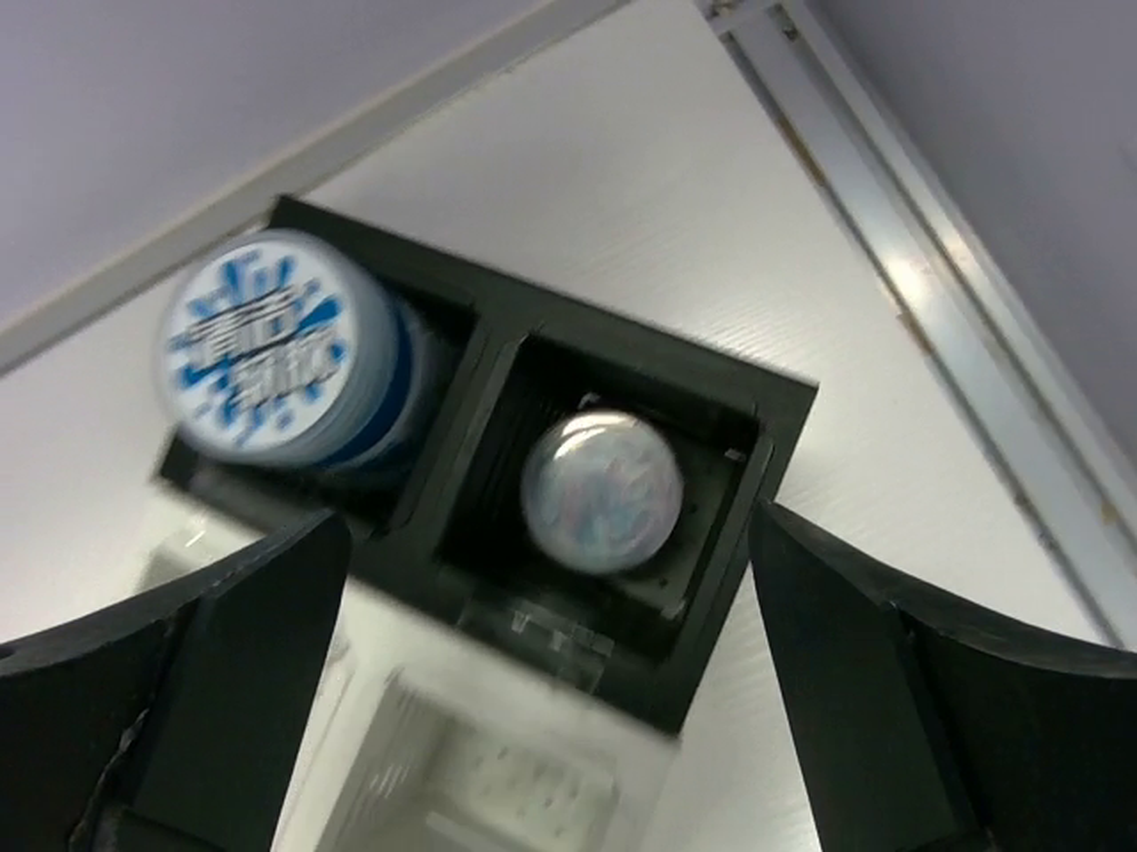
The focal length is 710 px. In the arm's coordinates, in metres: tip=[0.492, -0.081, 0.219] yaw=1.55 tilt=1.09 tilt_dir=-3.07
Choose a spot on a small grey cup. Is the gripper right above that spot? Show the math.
Small grey cup: pixel (601, 490)
Where the gripper would land: (592, 537)
Offset right in the image ≈ 0.003 m
Offset up in the image ≈ 0.013 m
Image right, in the arm's axes = (cos(yaw), sin(yaw)) = (cos(1.55), sin(1.55)) = (0.021, 1.000)
Image up, in the arm's axes = (-sin(yaw), cos(yaw)) = (-1.000, 0.021)
Move = offset right * image right + offset up * image up = 0.003 * (0.021, 1.000) + 0.013 * (-1.000, 0.021) = (-0.013, 0.003) m
New position = tip + move = (0.492, -0.081) + (-0.013, 0.003) = (0.479, -0.078) m
Length of the move = sqrt((-0.013)^2 + 0.003^2) = 0.013 m
Lined up (within 0.02 m)? 0.013 < 0.02, so yes
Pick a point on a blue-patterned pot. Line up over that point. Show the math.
Blue-patterned pot: pixel (270, 355)
Where the gripper would land: (592, 537)
Offset right in the image ≈ -0.081 m
Offset up in the image ≈ 0.048 m
Image right, in the arm's axes = (cos(yaw), sin(yaw)) = (cos(1.55), sin(1.55)) = (0.021, 1.000)
Image up, in the arm's axes = (-sin(yaw), cos(yaw)) = (-1.000, 0.021)
Move = offset right * image right + offset up * image up = -0.081 * (0.021, 1.000) + 0.048 * (-1.000, 0.021) = (-0.050, -0.080) m
New position = tip + move = (0.492, -0.081) + (-0.050, -0.080) = (0.442, -0.161) m
Length of the move = sqrt((-0.050)^2 + (-0.080)^2) = 0.094 m
Lined up before moving (within 0.02 m)? 0.094 >= 0.02, so no
